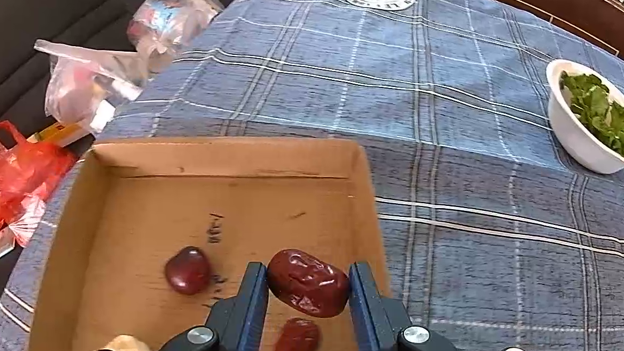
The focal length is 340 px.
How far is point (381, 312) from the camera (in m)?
0.088
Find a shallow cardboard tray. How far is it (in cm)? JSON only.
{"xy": [226, 155], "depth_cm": 22.8}
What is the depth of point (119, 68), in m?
0.614
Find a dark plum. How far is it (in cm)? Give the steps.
Pixel: (186, 270)
Endpoints: (178, 251), (199, 293)
Size in the image = √((199 − 178)² + (293 − 251)²) = 47 px
Real size ≈ 2.7 cm
Depth = focal length × real size / size in the image = 340 × 2.7 / 47 = 19.5 cm
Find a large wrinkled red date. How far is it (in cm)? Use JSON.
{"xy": [309, 282], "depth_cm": 11.0}
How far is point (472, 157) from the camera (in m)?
0.242
